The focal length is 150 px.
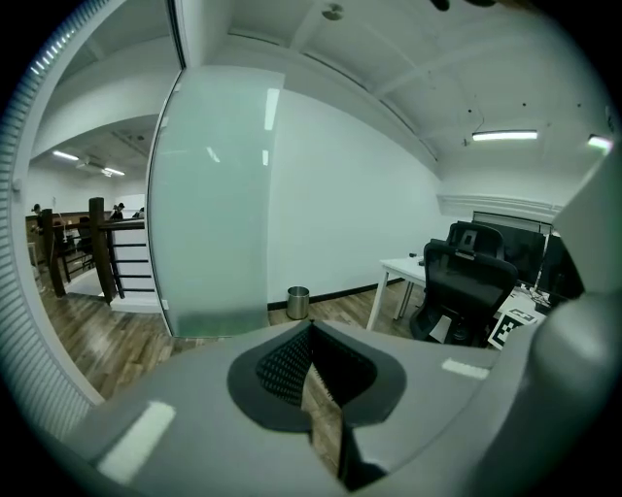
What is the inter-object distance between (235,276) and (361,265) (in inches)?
63.14

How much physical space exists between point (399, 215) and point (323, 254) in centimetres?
157.0

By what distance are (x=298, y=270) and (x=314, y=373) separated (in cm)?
100.5

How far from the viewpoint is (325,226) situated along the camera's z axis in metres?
1.64

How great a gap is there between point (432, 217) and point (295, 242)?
10.929 ft

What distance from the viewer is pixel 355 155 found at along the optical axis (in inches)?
64.46

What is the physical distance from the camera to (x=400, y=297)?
1449mm

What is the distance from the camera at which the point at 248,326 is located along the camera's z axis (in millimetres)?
1129

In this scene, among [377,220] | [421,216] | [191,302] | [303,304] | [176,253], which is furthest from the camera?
[421,216]

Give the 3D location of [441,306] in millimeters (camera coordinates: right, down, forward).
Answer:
(751, 330, 637)

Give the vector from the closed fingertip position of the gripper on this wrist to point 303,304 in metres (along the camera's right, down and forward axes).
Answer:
(-0.076, 0.518, 1.330)

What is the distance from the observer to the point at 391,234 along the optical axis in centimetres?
215.9

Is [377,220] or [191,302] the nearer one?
[191,302]

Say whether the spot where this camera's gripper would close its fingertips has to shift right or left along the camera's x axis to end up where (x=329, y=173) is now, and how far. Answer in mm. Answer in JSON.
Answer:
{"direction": "right", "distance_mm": 214}

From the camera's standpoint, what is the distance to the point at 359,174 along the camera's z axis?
5.599 feet

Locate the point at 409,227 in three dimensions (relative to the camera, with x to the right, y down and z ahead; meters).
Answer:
(1.827, -0.391, 2.375)

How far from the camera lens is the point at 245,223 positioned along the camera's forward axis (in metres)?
1.02

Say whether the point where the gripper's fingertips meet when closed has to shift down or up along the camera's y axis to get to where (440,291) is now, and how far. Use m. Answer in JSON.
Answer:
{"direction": "down", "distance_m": 0.191}

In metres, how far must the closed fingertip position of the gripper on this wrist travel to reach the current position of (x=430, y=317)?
1.01

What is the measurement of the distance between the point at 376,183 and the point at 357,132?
2.475ft

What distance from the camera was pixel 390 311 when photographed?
1.66m

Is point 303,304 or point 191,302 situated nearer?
point 191,302

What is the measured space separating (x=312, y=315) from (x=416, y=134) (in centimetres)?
414.6

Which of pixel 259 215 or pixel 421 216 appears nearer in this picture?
pixel 259 215

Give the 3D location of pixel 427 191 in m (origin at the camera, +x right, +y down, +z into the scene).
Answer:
(2.503, -1.228, 2.526)

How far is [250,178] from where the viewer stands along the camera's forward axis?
0.98 metres

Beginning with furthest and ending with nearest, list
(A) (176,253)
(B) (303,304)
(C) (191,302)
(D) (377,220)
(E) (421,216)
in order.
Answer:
1. (E) (421,216)
2. (D) (377,220)
3. (B) (303,304)
4. (C) (191,302)
5. (A) (176,253)
